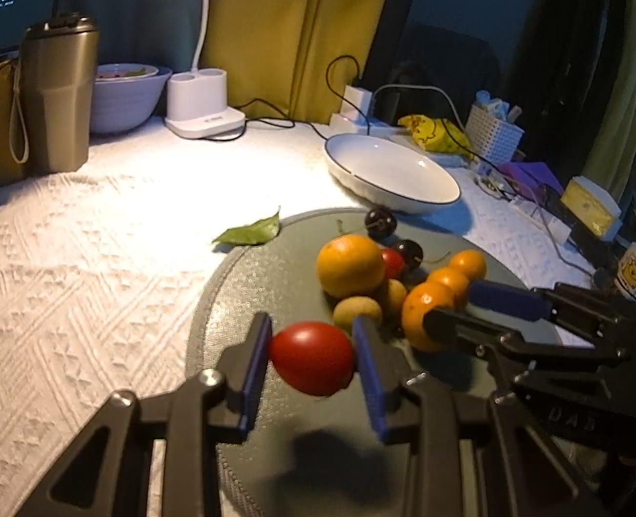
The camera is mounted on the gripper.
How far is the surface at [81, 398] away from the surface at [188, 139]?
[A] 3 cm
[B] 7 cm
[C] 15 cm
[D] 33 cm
D
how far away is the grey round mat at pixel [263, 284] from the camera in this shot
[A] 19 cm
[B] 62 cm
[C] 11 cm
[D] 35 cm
A
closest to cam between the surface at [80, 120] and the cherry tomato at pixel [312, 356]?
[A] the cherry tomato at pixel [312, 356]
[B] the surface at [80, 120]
A
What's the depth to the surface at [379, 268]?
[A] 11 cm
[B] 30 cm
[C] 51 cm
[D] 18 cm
D
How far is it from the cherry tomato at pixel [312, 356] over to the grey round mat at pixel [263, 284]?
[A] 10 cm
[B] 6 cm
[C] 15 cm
A
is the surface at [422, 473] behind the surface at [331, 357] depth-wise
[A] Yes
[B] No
B
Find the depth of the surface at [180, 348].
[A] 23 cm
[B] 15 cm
B
